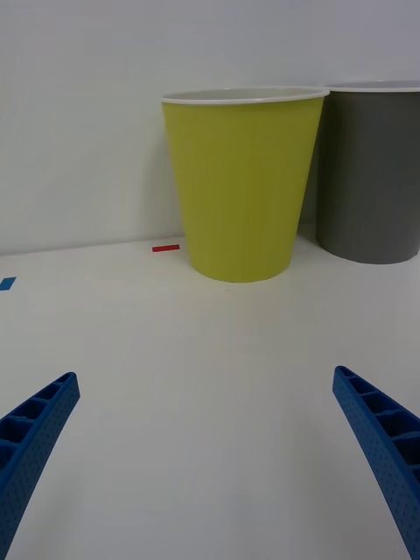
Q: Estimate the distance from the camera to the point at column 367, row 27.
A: It's 50 cm away.
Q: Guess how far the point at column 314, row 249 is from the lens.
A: Roughly 55 cm.
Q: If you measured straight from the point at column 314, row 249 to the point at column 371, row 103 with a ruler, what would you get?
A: Close to 22 cm.
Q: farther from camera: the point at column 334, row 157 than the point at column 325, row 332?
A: Yes.
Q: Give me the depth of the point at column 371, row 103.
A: Somewhere near 39 cm.
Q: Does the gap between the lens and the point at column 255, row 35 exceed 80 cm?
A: No.
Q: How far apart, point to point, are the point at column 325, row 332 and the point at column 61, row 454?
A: Somewhere around 28 cm.
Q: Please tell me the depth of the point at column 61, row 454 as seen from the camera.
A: Its depth is about 27 cm.
